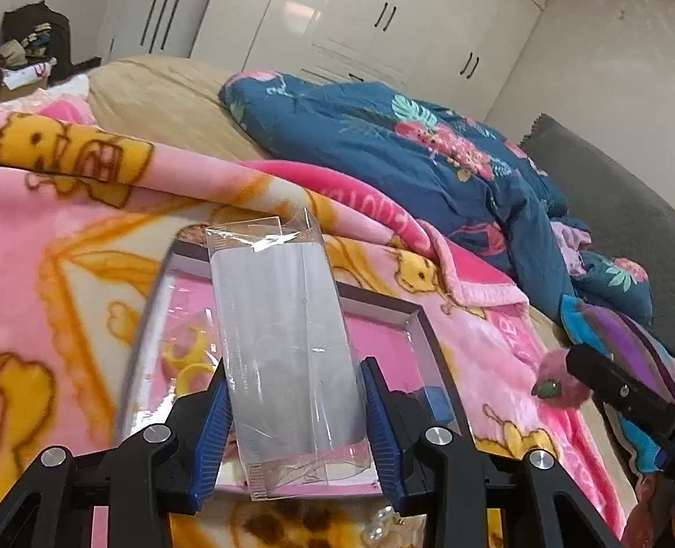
> Identify the one closer to the camera: the grey-rimmed tray at 425,331 or the surface at 8,425. Answer in a sentence.
That's the surface at 8,425.
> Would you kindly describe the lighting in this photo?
Fairly soft indoor lighting
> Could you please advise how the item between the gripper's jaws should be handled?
Grip it gently by its sides, as the thin plastic could crumple or tear if squeezed too hard.
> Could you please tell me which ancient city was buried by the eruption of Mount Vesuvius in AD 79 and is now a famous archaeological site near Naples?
Pompeii was the famous city buried by that eruption, along with nearby Herculaneum.
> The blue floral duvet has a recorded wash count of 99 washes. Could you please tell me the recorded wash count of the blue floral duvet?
The recorded wash count of the blue floral duvet is 99 washes.
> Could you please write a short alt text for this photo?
A black and blue gripper holds a clear plastic packet above a tray on a bed with colourful blankets.
